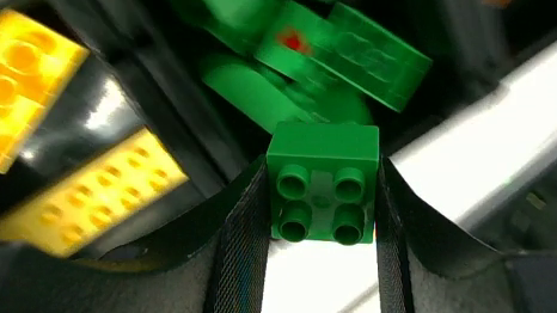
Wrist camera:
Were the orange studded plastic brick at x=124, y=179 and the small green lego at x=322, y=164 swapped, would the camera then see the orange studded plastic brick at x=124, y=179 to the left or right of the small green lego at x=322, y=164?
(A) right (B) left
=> A
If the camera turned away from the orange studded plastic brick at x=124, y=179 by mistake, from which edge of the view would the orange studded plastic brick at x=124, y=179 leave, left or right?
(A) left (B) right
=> A
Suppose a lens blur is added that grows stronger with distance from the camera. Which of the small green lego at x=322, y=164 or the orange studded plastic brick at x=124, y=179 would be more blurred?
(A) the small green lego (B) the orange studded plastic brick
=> B
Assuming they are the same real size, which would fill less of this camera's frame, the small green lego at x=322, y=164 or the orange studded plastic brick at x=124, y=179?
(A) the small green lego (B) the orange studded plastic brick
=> B
